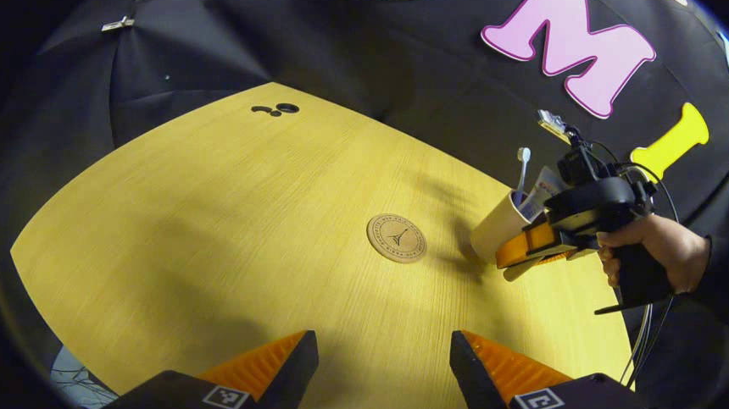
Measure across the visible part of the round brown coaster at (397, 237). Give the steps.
True size ~ 9.6 cm
Opposite edges: (368, 224), (425, 252)
Size in pixels = sqrt((425 - 368)**2 + (252 - 224)**2) = 64 px
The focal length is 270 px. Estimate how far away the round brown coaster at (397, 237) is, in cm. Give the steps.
Distance = focal length * true size / size in pixels = 270 * 9.6 / 64 = 40.5 cm
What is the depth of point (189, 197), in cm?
28.3
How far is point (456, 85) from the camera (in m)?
0.522
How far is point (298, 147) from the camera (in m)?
0.450
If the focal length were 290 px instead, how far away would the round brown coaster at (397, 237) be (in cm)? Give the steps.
Distance = focal length * true size / size in pixels = 290 * 9.6 / 64 = 43.5 cm
